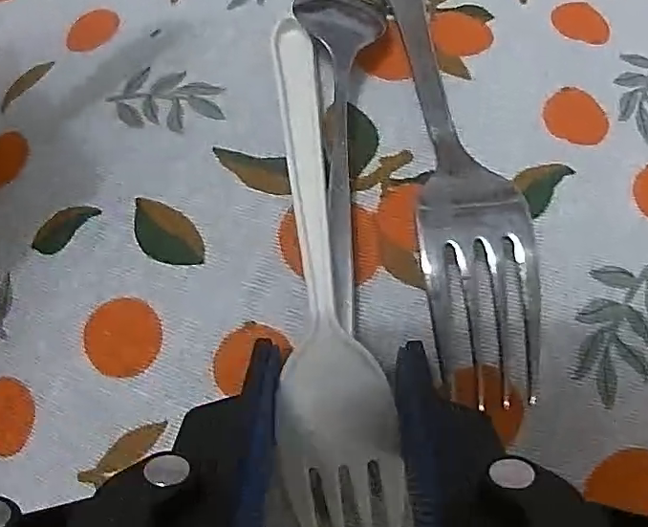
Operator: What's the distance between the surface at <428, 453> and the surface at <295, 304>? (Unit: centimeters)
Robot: 6.4 centimeters
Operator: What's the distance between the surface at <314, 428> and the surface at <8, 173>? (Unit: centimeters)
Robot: 12.6 centimeters
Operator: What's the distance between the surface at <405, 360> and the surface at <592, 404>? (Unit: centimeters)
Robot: 5.0 centimeters
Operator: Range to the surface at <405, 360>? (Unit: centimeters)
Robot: 11.8 centimeters
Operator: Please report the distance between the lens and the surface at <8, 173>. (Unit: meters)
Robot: 0.164 meters
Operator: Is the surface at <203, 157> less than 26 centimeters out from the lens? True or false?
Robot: true
